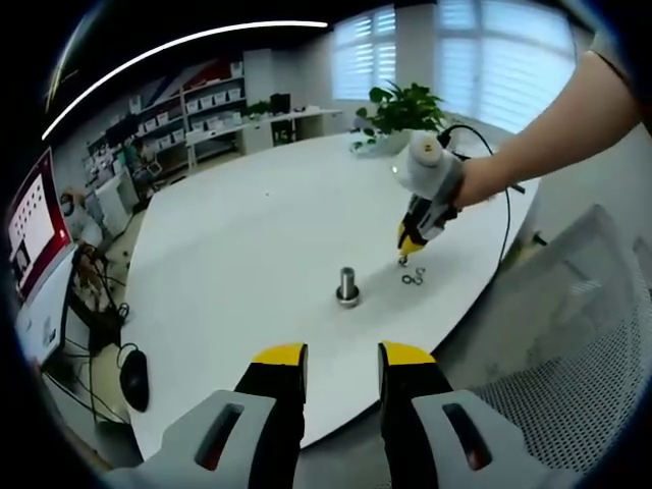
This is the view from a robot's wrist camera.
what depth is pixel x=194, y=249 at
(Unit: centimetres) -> About 43.9 cm.
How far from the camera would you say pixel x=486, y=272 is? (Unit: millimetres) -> Its depth is about 360 mm.
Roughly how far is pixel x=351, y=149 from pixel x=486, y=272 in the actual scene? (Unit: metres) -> Looks like 0.709 m.
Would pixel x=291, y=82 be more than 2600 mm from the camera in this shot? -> Yes
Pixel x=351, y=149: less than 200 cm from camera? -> Yes
